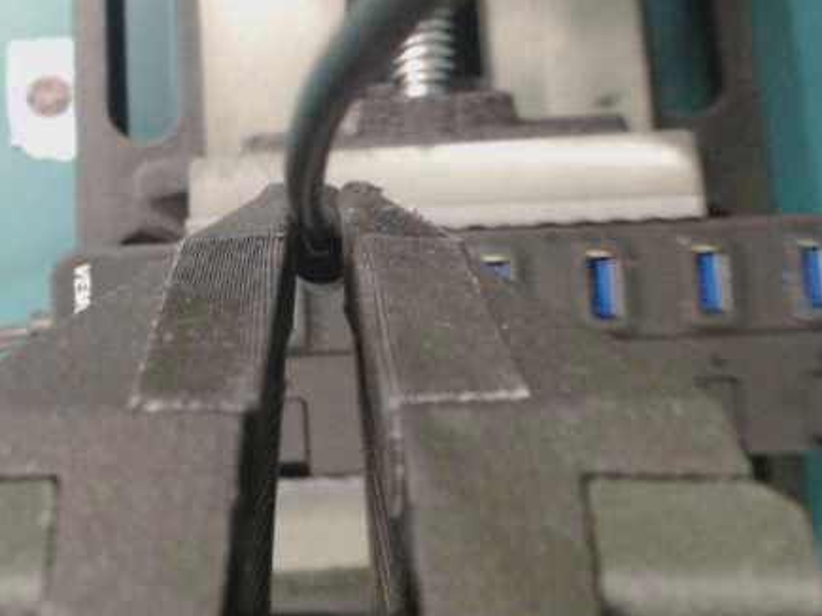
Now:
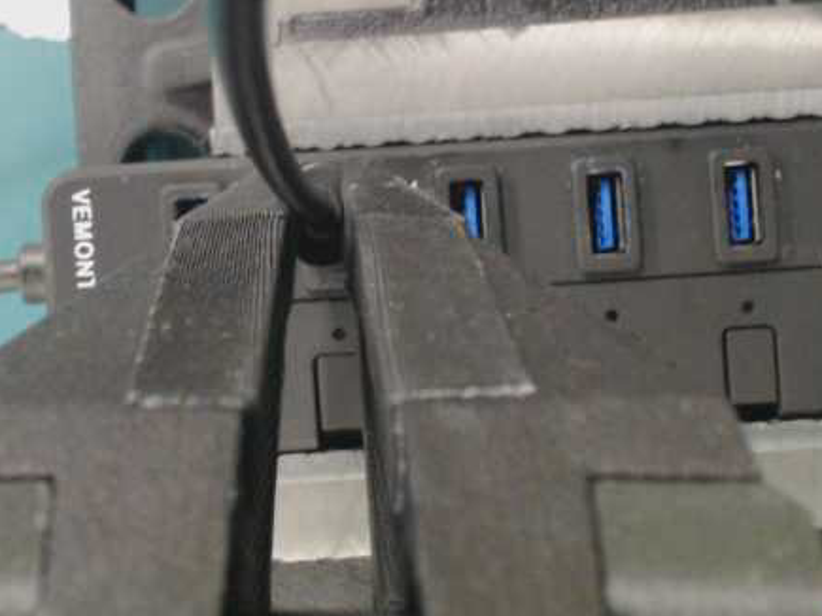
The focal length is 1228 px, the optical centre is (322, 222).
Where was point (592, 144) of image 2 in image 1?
[486, 237]
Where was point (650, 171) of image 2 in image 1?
[531, 259]
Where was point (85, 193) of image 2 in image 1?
[86, 268]
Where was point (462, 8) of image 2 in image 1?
[386, 131]
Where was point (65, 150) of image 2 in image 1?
[65, 250]
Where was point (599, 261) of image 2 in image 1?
hidden
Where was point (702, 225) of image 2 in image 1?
[572, 302]
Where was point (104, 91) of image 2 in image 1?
[101, 200]
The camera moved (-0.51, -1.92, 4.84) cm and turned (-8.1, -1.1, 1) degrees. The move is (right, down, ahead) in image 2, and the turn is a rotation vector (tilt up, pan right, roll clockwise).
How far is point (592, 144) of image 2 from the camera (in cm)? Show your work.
Match in image 1: (486, 237)
Lens distortion: small
With the camera's turn undone = (486, 237) rotated by (8.1, 1.1, -1) degrees = (510, 59)
Parallax in y = 59 - 144 = -85 px
Pixels from centre = 59 - 222 = -163 px
Depth = (focal length * move down - pixels from centre * move ahead) / parallax = (1228 * (-1.92) - (-163) * 4.84) / (-85) = (-2357.76 - (-788.92)) / (-85) = -1568.84 / (-85) = 18.5 cm
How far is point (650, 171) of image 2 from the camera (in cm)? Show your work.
Match in image 1: (531, 259)
Lens distortion: small
With the camera's turn undone = (531, 259) rotated by (8.1, 1.1, -1) degrees = (556, 81)
Parallax in x = 556 - 650 = -94 px
Pixels from centre = 556 - 322 = 234 px
Depth = (focal length * move right - pixels from centre * move ahead) / parallax = (1228 * (-0.51) - 234 * 4.84) / (-94) = (-626.28 - 1132.56) / (-94) = -1758.84 / (-94) = 18.7 cm
